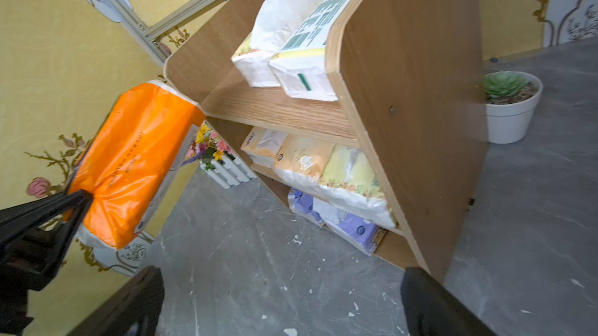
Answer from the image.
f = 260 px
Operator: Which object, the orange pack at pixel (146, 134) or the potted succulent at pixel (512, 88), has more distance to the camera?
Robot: potted succulent
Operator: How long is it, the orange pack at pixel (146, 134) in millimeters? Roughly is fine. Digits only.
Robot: 171
